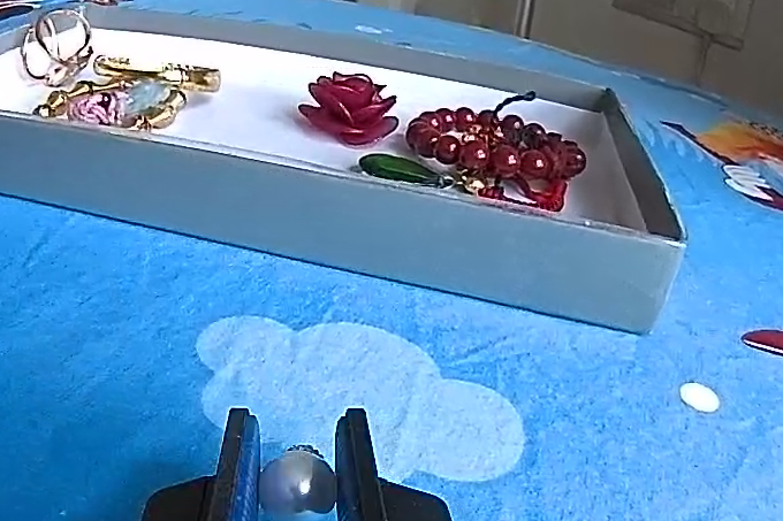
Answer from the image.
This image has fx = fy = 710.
1. Is the grey shallow tray @ (417, 235) on the right-hand or left-hand side of the grey pearl in this picture?
right
2. Would the gripper, opening to 0.03 meters, be too small for the red flower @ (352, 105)?
yep
3. camera frame: the location of the red flower @ (352, 105) relative to the grey shallow tray @ (417, 235), as left/right, up/down, forward/back distances? In meters, please. A rough figure will do.
0.01 left, 0.06 up and 0.10 forward
4. The grey pearl is where the red flower needs to go. Does it have to move closer to the camera or farther from the camera?
closer
5. Going by the picture alone, is the grey pearl up or down from the grey shallow tray @ (417, 235)? One word.
down
